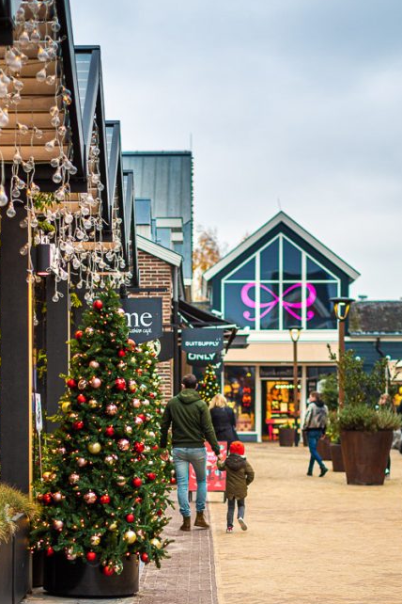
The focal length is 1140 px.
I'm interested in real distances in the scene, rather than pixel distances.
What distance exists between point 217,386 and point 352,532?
32.5 ft

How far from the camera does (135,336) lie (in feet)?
51.8

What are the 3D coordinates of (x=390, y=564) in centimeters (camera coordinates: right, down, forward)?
(186, 257, 1119)

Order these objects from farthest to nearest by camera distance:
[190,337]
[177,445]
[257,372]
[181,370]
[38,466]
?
1. [257,372]
2. [181,370]
3. [190,337]
4. [177,445]
5. [38,466]

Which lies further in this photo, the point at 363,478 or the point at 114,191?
the point at 363,478

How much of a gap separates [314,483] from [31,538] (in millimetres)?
13687

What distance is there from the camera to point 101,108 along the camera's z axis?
11325 mm

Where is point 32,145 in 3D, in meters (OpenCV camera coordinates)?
(-1.26, -1.16, 8.53)

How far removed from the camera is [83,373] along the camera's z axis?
9102 millimetres

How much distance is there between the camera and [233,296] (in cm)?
4150

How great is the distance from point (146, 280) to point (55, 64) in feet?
57.4

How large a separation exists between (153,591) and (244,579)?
3.89 feet

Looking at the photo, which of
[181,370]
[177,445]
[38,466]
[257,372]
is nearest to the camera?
[38,466]

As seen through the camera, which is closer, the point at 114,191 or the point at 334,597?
the point at 334,597

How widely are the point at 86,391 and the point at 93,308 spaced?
0.76 meters

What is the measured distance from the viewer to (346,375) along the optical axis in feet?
85.3

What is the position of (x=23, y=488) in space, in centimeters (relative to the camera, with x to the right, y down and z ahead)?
(-143, 150, 911)

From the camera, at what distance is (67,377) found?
9.52 m

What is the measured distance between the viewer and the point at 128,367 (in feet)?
30.1

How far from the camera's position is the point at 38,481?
9504mm

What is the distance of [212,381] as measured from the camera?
23.0 metres

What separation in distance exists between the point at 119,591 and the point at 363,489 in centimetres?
1229
